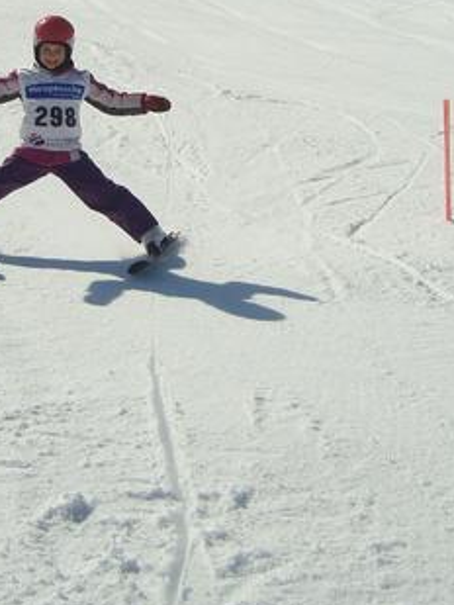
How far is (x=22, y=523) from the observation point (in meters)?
3.86

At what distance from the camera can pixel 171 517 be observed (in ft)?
13.0

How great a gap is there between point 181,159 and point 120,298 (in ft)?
11.6

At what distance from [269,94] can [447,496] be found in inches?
339

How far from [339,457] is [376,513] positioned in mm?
401

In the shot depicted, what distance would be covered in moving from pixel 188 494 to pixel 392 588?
0.85 meters

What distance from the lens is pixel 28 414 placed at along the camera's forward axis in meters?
4.61

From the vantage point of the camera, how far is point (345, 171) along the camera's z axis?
914 cm

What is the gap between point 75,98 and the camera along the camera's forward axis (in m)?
6.49

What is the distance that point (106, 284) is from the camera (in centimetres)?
634

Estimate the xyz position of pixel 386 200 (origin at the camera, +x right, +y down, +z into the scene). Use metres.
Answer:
(1.28, -0.83, 8.28)

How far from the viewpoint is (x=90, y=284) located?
6.33 metres

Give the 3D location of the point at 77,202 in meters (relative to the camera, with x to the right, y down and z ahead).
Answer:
(-1.20, -0.80, 8.09)

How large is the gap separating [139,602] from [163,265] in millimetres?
3449

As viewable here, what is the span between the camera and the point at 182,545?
12.5 feet

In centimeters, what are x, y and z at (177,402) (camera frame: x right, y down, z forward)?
(-23, 45, 482)

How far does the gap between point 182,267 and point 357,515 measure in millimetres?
2989

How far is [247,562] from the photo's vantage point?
3.75 meters
